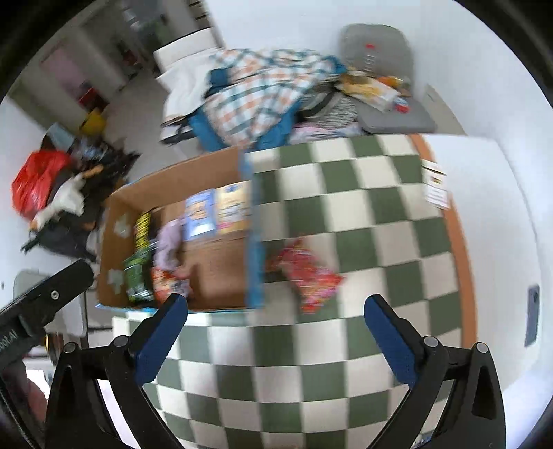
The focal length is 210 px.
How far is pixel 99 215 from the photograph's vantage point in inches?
59.97

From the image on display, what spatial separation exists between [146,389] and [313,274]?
0.456 metres

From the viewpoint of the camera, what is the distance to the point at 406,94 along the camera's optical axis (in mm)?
747

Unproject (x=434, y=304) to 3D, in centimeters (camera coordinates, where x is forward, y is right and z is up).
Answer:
(27.8, 27.7, -12.0)

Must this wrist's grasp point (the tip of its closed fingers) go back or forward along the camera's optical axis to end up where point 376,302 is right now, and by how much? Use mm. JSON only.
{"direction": "back", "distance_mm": 31}

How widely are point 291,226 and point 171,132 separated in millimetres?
983

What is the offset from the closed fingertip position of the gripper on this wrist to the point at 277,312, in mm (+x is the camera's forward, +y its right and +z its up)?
(203, 3, -89)

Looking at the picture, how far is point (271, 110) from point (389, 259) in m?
0.735

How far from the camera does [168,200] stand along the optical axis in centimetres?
42.1

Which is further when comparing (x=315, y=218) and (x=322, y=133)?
(x=322, y=133)

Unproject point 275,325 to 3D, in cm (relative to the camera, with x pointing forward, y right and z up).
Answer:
(32.6, 0.2, -14.8)

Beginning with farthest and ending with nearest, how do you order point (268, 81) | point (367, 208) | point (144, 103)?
1. point (144, 103)
2. point (268, 81)
3. point (367, 208)

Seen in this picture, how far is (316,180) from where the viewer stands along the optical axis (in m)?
0.388

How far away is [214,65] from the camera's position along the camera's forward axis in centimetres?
73.5

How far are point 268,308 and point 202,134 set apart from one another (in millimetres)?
914

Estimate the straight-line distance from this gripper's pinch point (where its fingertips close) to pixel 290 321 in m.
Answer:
0.221

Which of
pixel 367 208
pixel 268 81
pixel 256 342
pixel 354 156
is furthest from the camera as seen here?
pixel 268 81

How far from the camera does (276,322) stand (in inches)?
12.89

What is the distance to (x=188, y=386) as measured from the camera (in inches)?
12.39

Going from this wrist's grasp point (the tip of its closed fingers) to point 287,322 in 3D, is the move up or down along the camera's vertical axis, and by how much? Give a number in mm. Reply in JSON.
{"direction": "down", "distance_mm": 104}

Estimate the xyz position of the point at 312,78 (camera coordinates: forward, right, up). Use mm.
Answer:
(685, 156, 632)

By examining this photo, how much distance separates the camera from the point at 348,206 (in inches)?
14.21

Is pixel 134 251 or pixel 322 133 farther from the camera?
pixel 322 133

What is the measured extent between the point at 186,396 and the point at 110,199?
439 millimetres

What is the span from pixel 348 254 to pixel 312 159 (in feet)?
0.660

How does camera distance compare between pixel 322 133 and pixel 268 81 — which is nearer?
pixel 268 81

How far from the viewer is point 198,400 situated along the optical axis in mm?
302
